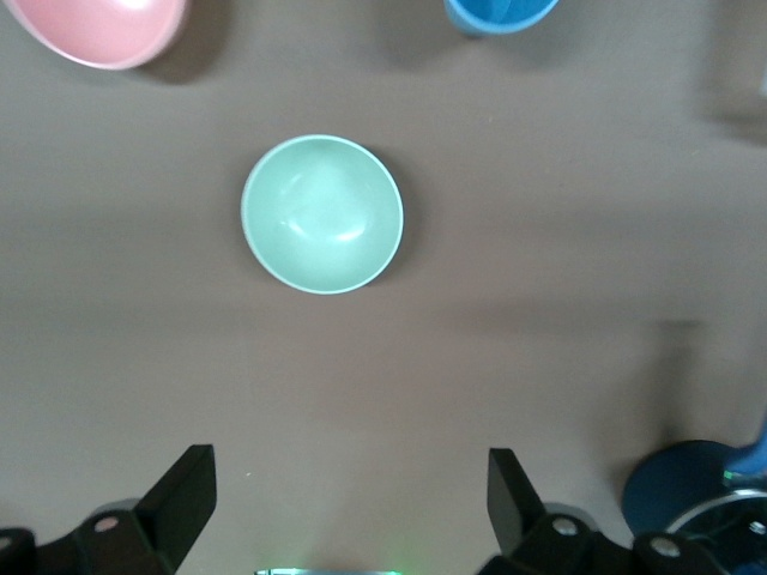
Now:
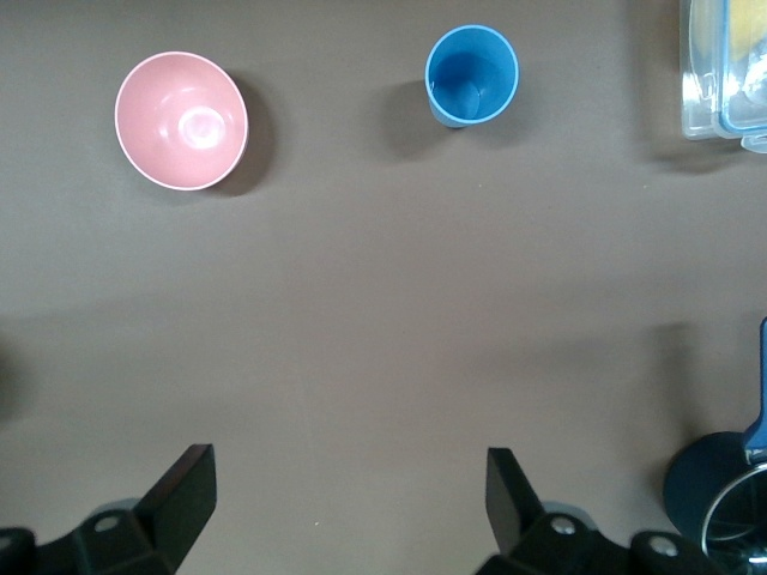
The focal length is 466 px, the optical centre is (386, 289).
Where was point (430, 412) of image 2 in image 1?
[388, 379]
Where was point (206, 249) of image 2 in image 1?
[134, 151]
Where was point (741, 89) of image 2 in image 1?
out of view
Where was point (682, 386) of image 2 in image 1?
[673, 388]
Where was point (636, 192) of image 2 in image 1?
[683, 157]
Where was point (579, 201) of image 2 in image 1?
[609, 159]
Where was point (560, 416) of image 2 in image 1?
[532, 401]
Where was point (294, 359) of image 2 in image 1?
[236, 300]
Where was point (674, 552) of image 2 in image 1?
on the gripper
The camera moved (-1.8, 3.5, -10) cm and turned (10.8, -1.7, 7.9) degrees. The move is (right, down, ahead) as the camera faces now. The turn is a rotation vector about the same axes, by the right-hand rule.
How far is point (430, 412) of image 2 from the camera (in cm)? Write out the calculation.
Match in image 1: (388, 379)
Lens distortion: small
With the camera's turn undone = (388, 379) rotated by (-10.8, 1.7, -7.9) degrees = (422, 472)
Parallax in y = 472 - 412 = 60 px
Pixels from centre = 472 - 289 = 183 px
Depth = (focal length * move down - pixels from centre * move ahead) / parallax = (466 * 3.5 - 183 * (-10)) / 60 = (1631 - (-1830)) / 60 = 3461 / 60 = 57.7 cm
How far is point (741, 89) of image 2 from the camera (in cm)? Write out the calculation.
Match in image 1: out of view, so can't triangulate
Depth by eye: about 44.8 cm
